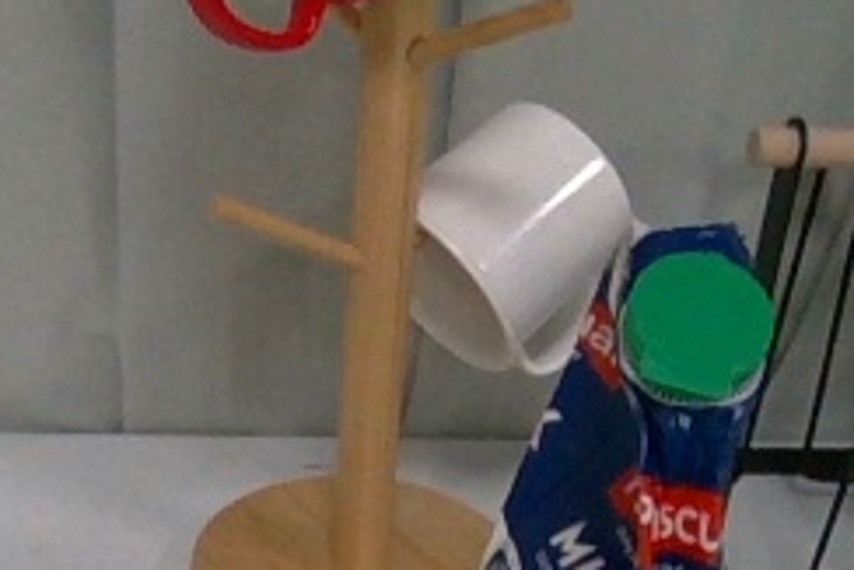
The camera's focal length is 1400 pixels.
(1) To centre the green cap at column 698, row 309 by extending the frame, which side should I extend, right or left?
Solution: Right
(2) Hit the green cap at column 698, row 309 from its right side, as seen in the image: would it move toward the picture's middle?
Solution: Yes
